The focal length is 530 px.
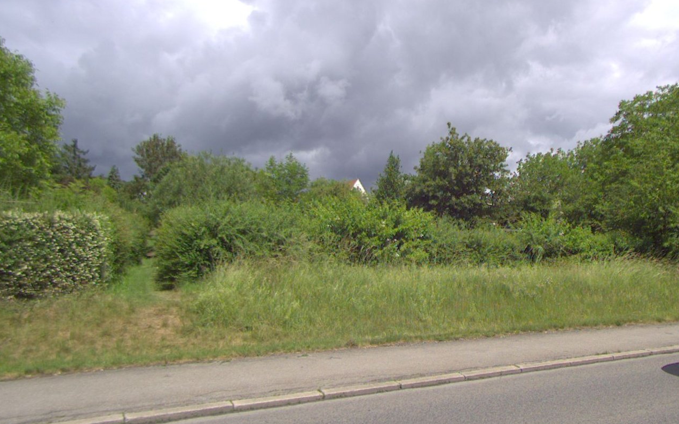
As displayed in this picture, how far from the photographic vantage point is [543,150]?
5464cm

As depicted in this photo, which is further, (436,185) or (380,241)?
(436,185)

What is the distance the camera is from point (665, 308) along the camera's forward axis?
13.6 m

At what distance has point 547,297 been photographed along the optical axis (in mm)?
14107

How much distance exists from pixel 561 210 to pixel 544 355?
34.3 meters

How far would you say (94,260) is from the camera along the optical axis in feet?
37.0

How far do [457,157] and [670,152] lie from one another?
34.2ft

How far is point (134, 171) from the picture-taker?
56.9 metres

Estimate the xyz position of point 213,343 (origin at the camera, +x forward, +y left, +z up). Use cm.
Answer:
(940, 219, -223)

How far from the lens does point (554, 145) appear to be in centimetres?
5573

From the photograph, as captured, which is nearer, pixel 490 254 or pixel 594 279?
pixel 594 279

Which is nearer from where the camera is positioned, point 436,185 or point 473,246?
point 473,246

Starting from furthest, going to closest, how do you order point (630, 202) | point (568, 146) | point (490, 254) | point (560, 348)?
point (568, 146) > point (630, 202) > point (490, 254) > point (560, 348)

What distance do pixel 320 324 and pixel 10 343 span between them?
5.22m

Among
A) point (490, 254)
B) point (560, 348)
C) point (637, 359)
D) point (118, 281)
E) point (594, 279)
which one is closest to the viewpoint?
point (637, 359)

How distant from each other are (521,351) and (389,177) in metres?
26.5

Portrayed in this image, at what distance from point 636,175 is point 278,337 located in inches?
774

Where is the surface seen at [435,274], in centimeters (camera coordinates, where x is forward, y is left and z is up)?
(1421, -265, -165)

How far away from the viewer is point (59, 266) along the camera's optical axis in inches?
420

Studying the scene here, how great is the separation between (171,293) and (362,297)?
14.2 ft

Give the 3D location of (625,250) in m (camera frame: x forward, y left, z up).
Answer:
(20.62, -11.89, -1.52)

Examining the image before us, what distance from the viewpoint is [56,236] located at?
419 inches

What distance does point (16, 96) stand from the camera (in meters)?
16.2
